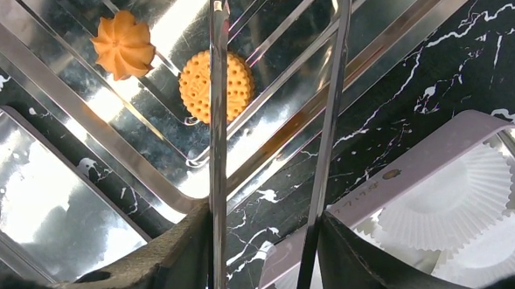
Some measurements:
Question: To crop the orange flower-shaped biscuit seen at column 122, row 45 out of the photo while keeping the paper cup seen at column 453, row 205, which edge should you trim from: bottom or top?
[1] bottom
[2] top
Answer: 2

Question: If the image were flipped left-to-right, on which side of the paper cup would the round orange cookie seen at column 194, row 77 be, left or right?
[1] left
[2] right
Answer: 2

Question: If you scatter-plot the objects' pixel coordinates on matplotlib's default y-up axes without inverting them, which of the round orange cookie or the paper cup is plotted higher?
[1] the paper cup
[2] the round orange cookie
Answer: 1

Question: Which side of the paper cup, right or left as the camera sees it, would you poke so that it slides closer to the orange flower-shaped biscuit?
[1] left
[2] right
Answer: 2

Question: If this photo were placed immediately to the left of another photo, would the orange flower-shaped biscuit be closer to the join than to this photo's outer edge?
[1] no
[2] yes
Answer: 1

